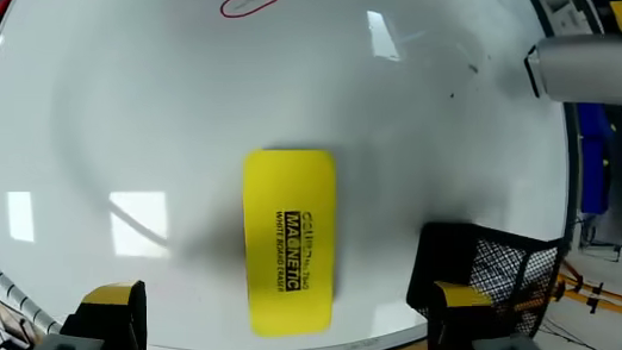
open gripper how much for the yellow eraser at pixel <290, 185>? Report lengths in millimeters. 48 mm, roughly.
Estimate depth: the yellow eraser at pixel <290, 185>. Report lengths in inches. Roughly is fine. 5 in, roughly.
